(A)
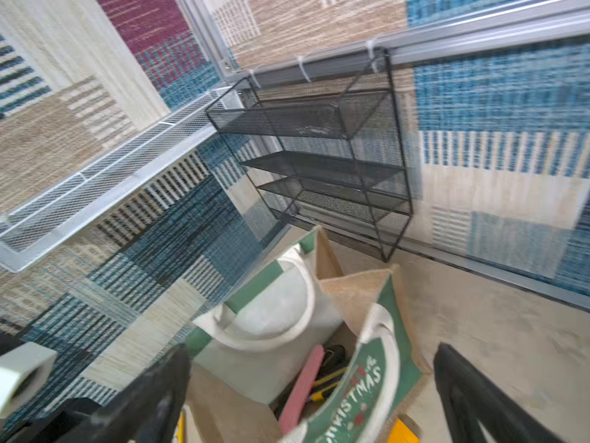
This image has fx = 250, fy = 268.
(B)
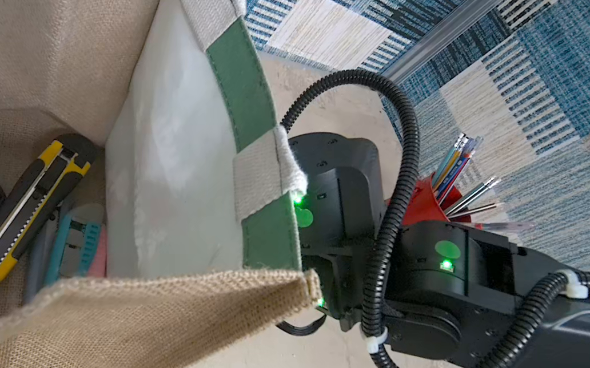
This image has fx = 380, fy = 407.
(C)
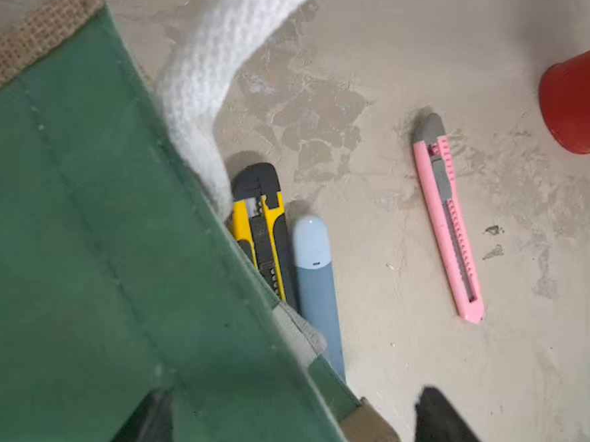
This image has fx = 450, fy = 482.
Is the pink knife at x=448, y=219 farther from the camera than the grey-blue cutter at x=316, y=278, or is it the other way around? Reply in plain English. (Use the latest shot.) I think the pink knife.
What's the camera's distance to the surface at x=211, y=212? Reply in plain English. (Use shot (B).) Close to 0.205 meters.
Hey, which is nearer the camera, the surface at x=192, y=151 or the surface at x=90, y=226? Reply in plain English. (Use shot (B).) The surface at x=192, y=151 is closest.
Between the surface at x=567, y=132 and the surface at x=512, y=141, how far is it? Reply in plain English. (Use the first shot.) About 0.053 meters apart.
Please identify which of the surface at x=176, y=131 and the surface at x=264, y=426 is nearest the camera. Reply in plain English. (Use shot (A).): The surface at x=264, y=426 is nearer.
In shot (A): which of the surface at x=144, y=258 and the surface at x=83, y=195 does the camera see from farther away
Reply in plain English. It would be the surface at x=144, y=258.
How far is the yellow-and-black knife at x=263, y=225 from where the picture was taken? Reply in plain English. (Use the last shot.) 0.306 meters.
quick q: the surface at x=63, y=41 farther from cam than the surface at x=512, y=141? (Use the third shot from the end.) Yes
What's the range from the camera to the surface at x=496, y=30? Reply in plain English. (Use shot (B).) About 0.859 meters from the camera.
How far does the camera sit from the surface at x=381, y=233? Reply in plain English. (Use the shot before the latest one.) The depth is 0.248 meters.
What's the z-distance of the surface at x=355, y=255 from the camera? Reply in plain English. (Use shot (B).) I'd say 0.263 meters.
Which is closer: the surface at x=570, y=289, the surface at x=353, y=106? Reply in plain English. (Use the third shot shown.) The surface at x=353, y=106 is nearer the lens.
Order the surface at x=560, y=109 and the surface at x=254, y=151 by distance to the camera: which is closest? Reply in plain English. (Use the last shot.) The nearer one is the surface at x=254, y=151.
